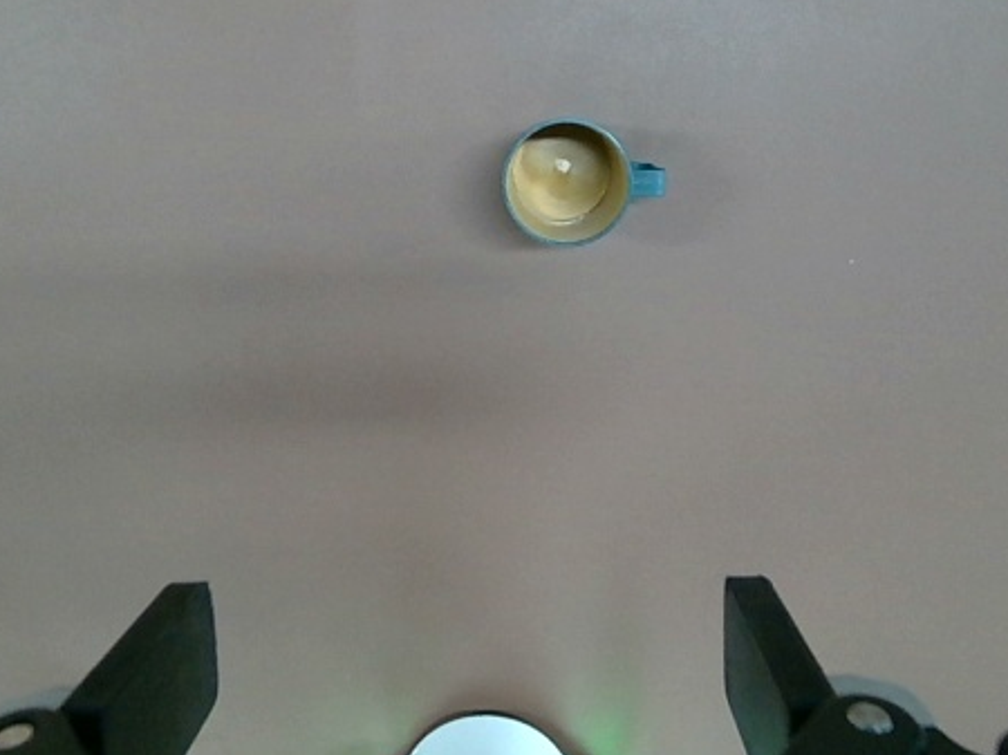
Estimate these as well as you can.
A grasp on the cup requires a jaw opening of about 3.7 inches.
The depth of the cup is 25.3 inches.
